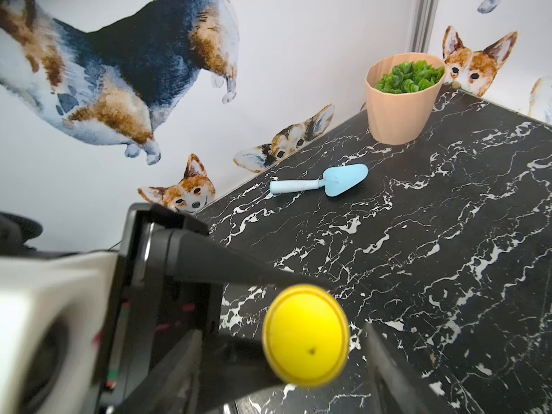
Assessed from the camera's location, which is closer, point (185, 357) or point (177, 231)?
point (185, 357)

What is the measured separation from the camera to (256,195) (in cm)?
52.1

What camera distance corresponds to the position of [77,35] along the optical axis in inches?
13.00

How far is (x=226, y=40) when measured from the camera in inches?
15.94

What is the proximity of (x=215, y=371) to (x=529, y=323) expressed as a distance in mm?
390

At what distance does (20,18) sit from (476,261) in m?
0.681

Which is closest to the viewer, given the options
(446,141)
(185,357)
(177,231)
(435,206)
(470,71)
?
(185,357)

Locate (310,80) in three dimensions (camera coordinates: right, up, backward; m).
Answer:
(0.078, 0.264, -0.518)

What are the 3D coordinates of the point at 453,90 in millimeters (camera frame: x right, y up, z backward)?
(420, 257, -533)

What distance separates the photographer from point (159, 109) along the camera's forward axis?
1.400ft

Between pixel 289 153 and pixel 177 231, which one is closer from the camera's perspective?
pixel 177 231

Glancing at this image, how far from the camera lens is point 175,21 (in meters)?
0.363

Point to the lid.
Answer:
[306,335]

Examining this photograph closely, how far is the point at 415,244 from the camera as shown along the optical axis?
1.205ft

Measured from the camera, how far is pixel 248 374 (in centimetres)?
11.2

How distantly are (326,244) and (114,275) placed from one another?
34.7 cm

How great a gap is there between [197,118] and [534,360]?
0.601 meters

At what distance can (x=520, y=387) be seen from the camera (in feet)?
0.821
